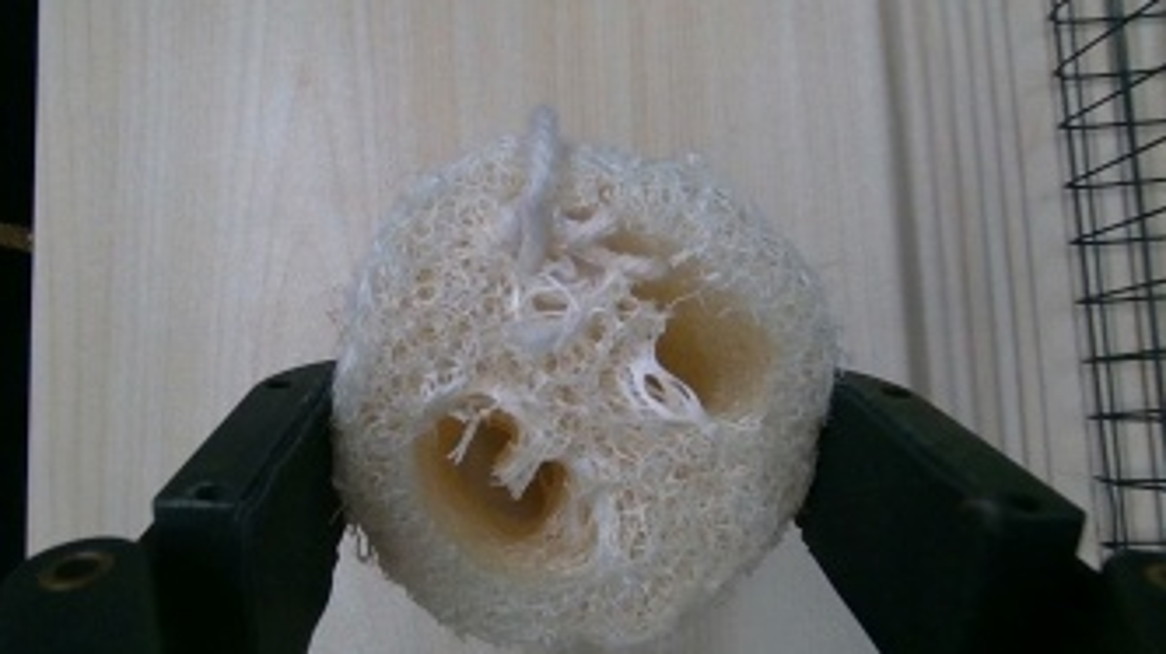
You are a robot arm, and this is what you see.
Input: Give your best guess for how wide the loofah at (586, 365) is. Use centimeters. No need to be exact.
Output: It measures about 6 centimeters.
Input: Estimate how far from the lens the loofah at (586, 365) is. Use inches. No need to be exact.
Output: 3 inches from the camera.
